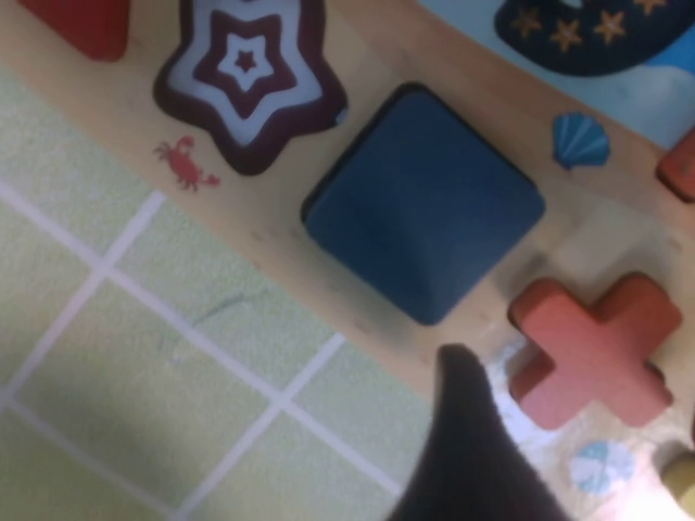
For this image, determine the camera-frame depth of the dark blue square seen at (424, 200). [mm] approximately 131 mm
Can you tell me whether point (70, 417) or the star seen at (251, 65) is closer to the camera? the star seen at (251, 65)
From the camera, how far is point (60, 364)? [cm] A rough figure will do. approximately 16 cm
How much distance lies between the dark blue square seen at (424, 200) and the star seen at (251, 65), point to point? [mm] approximately 44 mm
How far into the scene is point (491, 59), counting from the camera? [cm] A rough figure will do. approximately 13 cm
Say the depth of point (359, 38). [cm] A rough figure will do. approximately 13 cm
